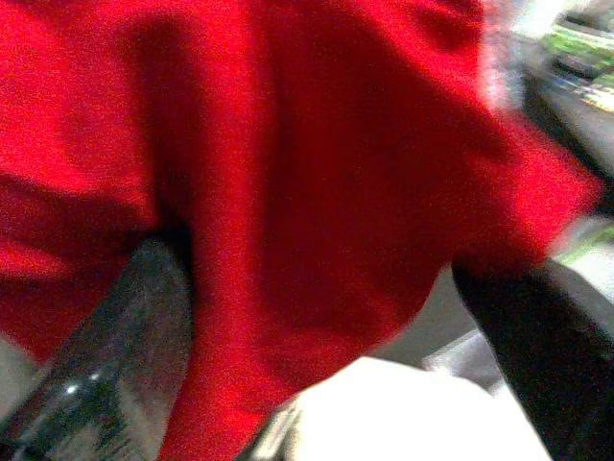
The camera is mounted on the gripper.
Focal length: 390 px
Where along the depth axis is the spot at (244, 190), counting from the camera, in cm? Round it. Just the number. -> 8
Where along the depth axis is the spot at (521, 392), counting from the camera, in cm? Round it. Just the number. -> 8
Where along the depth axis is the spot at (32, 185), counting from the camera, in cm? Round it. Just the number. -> 7
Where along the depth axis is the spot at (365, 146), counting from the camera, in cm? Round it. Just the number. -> 8
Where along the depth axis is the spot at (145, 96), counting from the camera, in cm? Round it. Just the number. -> 7
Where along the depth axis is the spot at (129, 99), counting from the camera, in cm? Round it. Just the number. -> 7
